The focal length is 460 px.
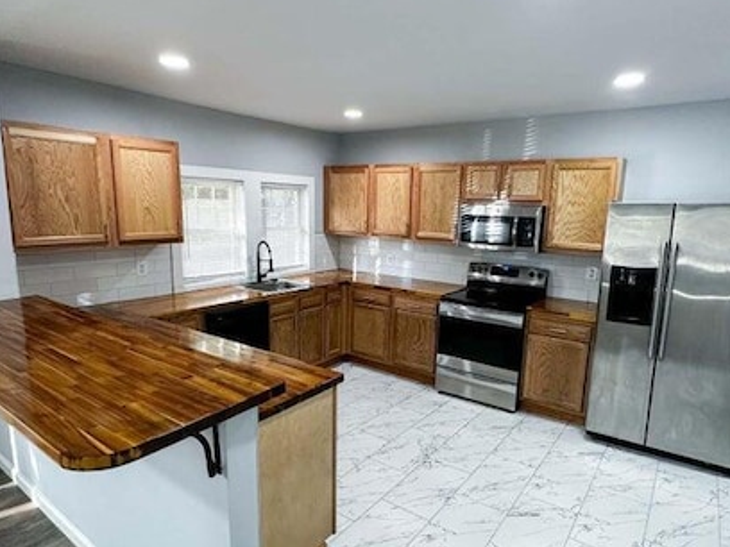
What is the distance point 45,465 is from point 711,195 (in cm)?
462

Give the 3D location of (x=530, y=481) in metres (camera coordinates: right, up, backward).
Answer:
(1.05, -1.32, -2.87)

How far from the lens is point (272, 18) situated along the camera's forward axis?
210 centimetres

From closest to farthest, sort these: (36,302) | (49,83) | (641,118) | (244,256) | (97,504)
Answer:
(97,504)
(36,302)
(49,83)
(641,118)
(244,256)

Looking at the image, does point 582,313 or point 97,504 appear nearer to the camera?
point 97,504

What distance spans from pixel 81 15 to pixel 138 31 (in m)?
0.24

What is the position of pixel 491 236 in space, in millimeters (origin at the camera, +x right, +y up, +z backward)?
(1120, 318, -4117)

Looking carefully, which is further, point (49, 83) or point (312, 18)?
point (49, 83)

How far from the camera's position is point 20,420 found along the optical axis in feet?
3.61

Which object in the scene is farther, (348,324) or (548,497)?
(348,324)

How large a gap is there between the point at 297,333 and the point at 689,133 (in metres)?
3.53

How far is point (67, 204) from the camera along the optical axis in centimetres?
286

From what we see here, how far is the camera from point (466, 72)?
286 centimetres

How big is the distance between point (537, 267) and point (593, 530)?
2.34m

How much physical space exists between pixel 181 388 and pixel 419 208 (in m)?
3.58

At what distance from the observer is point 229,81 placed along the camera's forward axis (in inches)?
125

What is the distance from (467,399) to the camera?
409 centimetres

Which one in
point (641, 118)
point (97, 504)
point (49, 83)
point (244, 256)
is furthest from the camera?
point (244, 256)

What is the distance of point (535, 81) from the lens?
2996 mm

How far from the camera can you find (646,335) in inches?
124

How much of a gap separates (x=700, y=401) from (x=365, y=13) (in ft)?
10.1

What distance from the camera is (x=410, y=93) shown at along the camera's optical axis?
3.43 metres

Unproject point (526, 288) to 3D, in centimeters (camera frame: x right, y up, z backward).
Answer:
(148, -15, -422)
